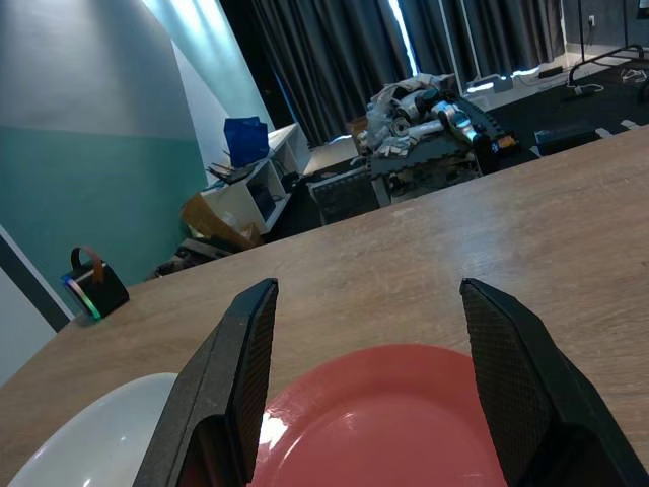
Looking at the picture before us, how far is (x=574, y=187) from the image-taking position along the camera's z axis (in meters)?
0.42

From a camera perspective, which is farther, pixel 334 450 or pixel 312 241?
pixel 312 241

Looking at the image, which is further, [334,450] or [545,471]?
[334,450]

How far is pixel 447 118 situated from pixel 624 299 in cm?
133.0

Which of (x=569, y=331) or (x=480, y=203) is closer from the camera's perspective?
(x=569, y=331)

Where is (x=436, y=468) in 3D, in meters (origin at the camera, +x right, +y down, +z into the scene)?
(0.060, 0.123, 0.219)

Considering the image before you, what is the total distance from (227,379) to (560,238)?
1.189 feet

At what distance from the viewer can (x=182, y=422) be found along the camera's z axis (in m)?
0.06

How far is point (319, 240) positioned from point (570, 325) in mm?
345

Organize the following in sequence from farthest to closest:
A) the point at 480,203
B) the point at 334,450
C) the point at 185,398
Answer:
the point at 480,203, the point at 334,450, the point at 185,398

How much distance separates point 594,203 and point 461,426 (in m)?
0.27

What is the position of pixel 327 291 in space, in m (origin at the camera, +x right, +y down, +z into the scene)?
(0.003, 0.058, 0.440)

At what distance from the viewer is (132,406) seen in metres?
0.33

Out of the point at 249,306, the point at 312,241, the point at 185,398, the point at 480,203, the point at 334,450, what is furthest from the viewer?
the point at 312,241

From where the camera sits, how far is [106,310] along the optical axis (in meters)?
0.67

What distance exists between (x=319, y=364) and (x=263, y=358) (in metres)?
0.26

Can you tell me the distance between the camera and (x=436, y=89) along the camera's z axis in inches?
69.29

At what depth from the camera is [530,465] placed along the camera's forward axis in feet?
0.23

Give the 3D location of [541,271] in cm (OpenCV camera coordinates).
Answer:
(17.5, 2.7, 33.0)

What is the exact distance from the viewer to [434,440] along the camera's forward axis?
232mm

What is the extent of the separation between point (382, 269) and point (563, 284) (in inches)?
6.78

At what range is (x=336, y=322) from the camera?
0.39m

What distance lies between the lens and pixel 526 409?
7.3cm
